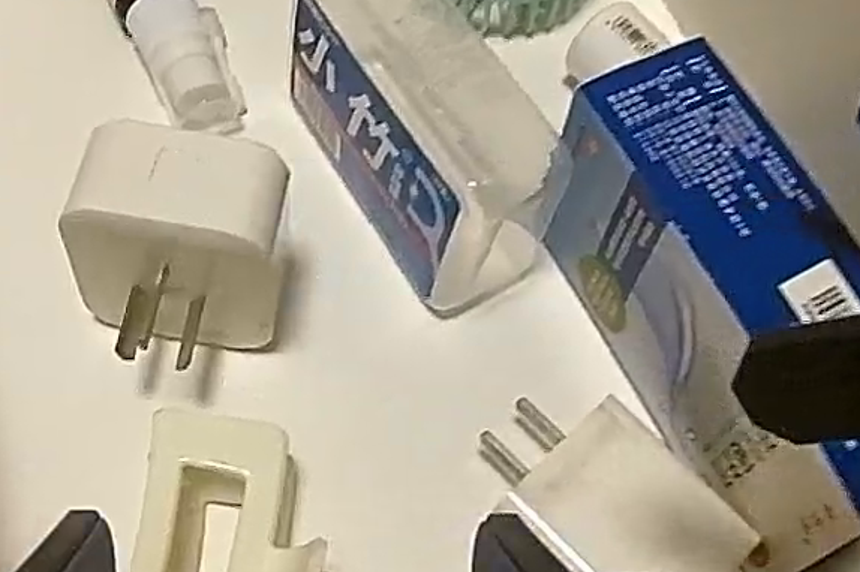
Query: Which side of the image should the white plug adapter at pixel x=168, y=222 move toward to become horizontally centred?
Result: Right.
Query: Quick check: is the white plug adapter more than 2 cm wide?
Result: Yes.
